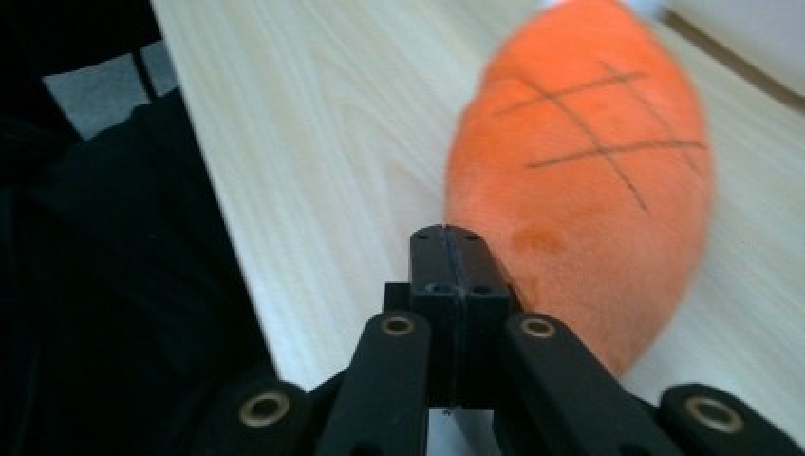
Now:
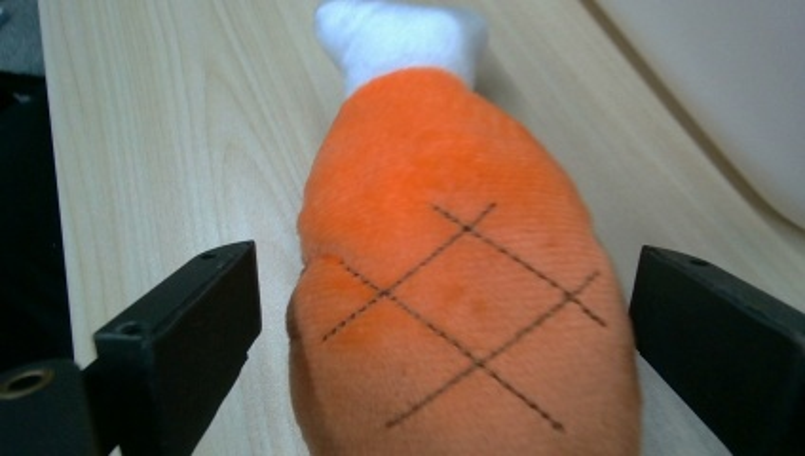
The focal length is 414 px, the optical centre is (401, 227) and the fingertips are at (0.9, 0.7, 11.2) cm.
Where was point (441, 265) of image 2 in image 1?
[595, 91]
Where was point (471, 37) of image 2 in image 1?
out of view
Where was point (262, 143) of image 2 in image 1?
[375, 102]
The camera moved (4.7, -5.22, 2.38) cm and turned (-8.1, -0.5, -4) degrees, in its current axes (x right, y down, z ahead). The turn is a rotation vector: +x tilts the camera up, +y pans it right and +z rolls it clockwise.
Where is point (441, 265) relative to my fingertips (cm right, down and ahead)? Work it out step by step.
Same point in image 1: (595, 91)
Lens distortion: small
With the camera's turn undone = (595, 91) rotated by (8.1, 0.5, 4) degrees = (622, 37)
Parallax in y = 37 - 265 = -228 px
Pixels from centre = 37 - 227 = -190 px
Depth = (focal length * move down - pixels from centre * move ahead) / parallax = (414 * (-5.22) - (-190) * 2.38) / (-228) = (-2161.08 - (-452.2)) / (-228) = -1708.88 / (-228) = 7.5 cm
Right of the camera = (x - centre x) * depth / focal length = (441 - 401) * 7.5 / 414 = 0.7 cm
Down from the camera = (y - centre y) * depth / focal length = (265 - 227) * 7.5 / 414 = 0.7 cm
Offset = (right, down, depth) - fingertips = (0.7, 0.7, 7.5) - (0.9, 0.7, 11.2) = (-0.2, 0.0, -3.7) cm
Between the fingers? maybe
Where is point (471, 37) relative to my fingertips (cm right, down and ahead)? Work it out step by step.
Same point in image 1: out of view, so can't triangulate
Depth ~ 12.0 cm
Right of the camera = (x - centre x) * depth / focal length = (471 - 401) * 12.0 / 414 = 2.0 cm
Down from the camera = (y - centre y) * depth / focal length = (37 - 227) * 12.0 / 414 = -5.5 cm
Offset = (right, down, depth) - fingertips = (2.0, -5.5, 12.0) - (0.9, 0.7, 11.2) = (1.1, -6.2, 0.8) cm
Between the fingers? no
